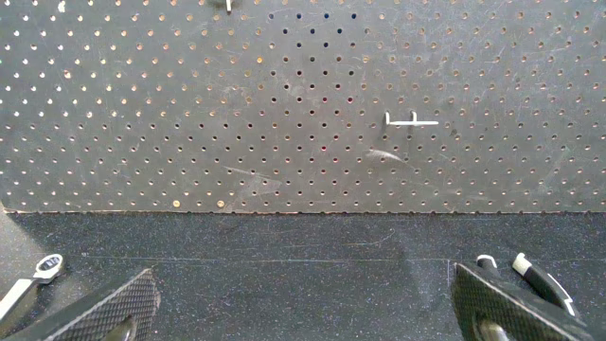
Across the image, toward the perforated pegboard at (184,107), which way does the wrench at (49,266) need to go? Left or right?
=> right
To head to the wrench at (49,266), should the perforated pegboard at (184,107) move down or up in the image?
=> down
Would the gripper's fingertips be short of the perforated pegboard at (184,107) after a 10cm push forward? Answer yes or no.
=> yes
